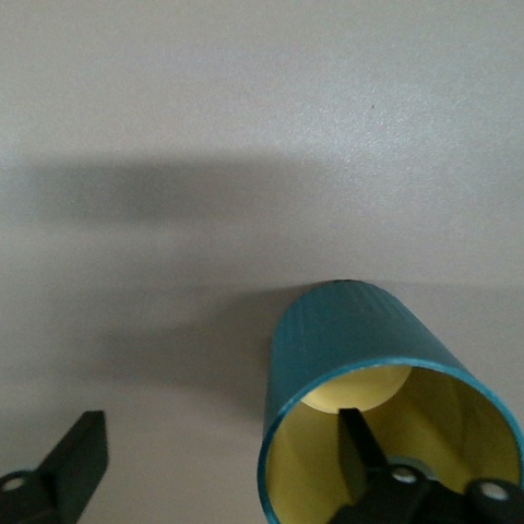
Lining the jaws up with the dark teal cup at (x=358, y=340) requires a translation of 0.046 meters to the right and 0.037 meters up.
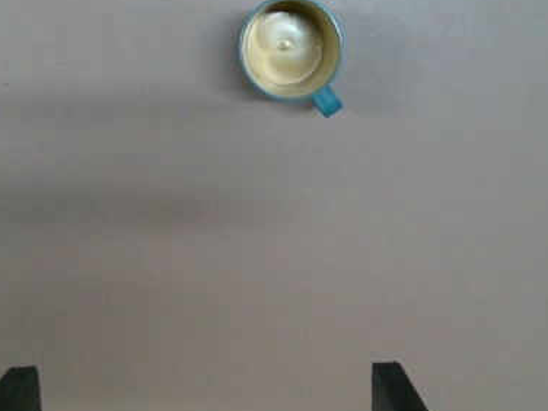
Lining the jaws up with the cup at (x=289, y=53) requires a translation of 0.056 meters to the right and 0.124 meters up.
